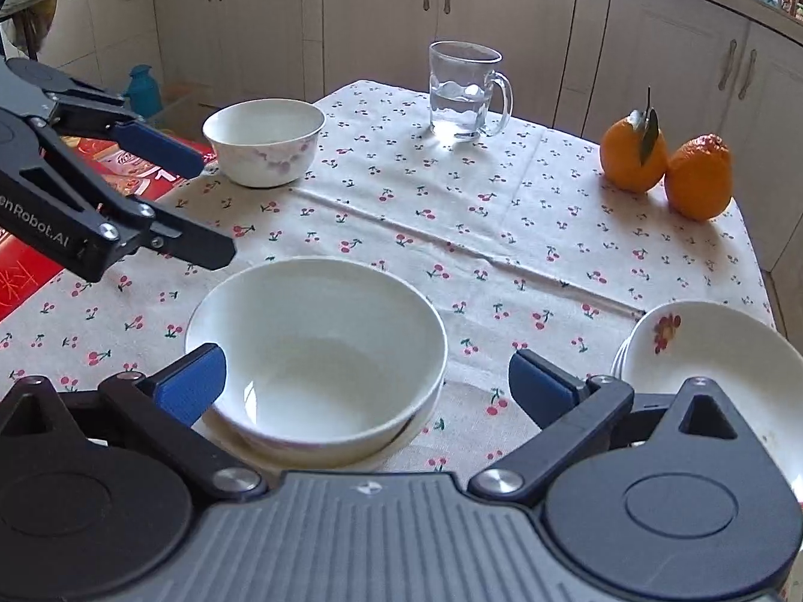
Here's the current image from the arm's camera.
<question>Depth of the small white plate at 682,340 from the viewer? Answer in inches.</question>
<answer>9.1 in</answer>
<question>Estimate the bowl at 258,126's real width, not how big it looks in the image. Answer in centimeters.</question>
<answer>8.9 cm</answer>
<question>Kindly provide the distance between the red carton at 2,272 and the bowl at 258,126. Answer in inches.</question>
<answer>11.8 in</answer>
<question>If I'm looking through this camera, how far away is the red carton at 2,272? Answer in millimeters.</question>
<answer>322 mm</answer>
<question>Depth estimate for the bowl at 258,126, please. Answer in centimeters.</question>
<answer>41.8 cm</answer>
